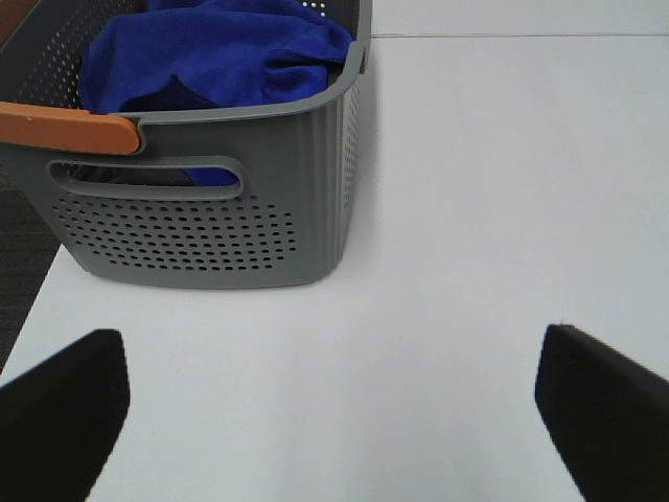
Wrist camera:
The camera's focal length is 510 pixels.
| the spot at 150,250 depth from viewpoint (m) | 0.385 |
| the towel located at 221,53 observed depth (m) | 0.532 |
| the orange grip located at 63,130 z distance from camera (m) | 0.282 |
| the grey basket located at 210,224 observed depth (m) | 0.355 |
